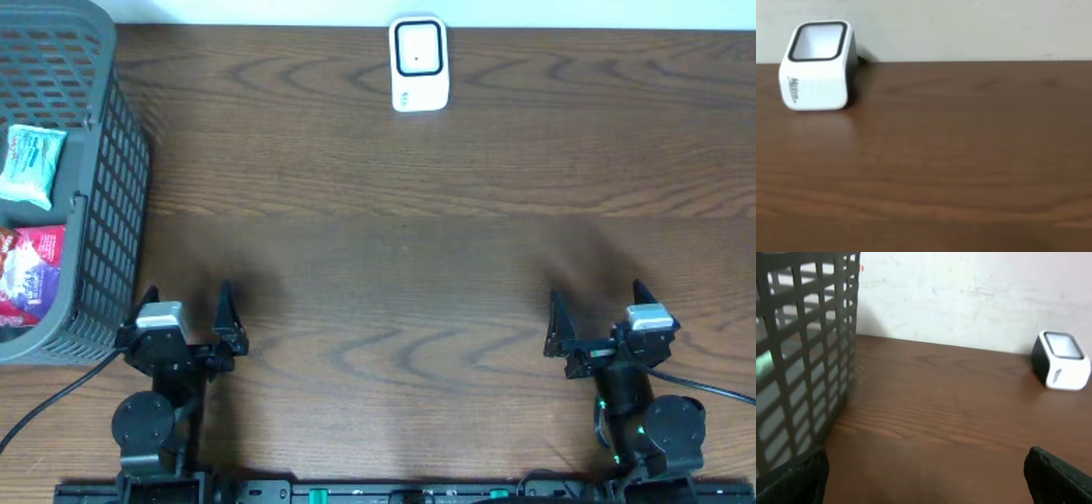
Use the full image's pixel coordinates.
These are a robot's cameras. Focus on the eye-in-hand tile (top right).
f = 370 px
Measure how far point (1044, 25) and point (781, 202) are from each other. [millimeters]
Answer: 433 mm
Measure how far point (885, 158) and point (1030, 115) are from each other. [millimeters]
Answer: 186 mm
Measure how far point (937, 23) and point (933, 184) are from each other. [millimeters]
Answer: 299 mm
